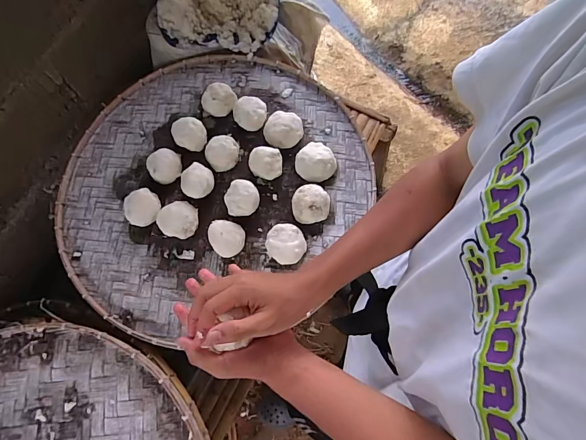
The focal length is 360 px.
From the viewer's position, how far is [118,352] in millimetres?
707

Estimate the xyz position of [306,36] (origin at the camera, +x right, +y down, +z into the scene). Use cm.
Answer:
(4.2, -55.2, 108.5)

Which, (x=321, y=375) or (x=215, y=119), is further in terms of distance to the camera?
(x=215, y=119)

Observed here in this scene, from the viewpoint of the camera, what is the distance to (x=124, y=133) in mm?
878

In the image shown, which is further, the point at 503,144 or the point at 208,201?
the point at 208,201

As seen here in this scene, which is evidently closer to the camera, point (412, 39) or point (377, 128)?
point (377, 128)

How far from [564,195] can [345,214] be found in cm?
59.1

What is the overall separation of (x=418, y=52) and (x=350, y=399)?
5.502ft

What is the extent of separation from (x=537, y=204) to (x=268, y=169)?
606mm

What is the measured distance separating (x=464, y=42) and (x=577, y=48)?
1640mm

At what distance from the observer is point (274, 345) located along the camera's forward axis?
0.433 meters

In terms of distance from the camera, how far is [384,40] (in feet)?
5.645

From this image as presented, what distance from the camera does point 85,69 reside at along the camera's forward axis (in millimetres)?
855

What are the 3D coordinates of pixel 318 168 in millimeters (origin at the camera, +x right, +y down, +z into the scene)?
(57, -112, 790)

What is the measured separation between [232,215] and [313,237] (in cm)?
18.1

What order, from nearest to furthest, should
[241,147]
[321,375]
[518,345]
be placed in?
[518,345] < [321,375] < [241,147]

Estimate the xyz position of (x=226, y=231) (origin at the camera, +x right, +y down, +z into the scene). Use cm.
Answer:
(-13.7, 2.4, 74.3)

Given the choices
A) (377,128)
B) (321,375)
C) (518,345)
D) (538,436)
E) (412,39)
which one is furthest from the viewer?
(412,39)

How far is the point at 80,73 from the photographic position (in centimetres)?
84.8

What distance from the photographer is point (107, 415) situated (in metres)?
0.687

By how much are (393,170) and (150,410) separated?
1206 mm

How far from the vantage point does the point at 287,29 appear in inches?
40.03

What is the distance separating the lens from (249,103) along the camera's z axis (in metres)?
0.834
